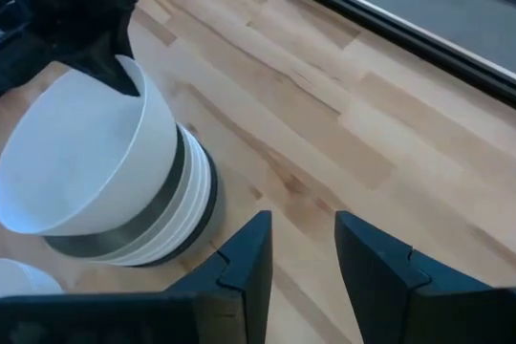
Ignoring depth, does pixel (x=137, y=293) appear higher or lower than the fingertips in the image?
lower
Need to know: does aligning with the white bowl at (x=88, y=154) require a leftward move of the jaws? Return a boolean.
true
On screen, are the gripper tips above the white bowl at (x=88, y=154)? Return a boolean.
false
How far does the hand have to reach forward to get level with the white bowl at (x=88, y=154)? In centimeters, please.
19.2 cm
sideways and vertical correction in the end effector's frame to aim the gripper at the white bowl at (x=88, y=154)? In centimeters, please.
20.0 cm to the left / 3.6 cm down
